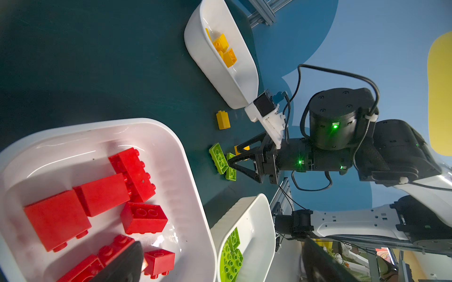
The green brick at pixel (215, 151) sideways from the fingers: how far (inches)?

Left by 0.5 in.

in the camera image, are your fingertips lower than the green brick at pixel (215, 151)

Yes.

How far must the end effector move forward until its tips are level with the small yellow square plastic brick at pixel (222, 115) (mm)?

~326 mm.

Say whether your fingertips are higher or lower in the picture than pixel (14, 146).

Lower.

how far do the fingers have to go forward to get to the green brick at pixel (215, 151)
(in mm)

~258 mm.

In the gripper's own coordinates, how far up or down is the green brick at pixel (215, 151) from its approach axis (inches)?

Down by 2.7 in.

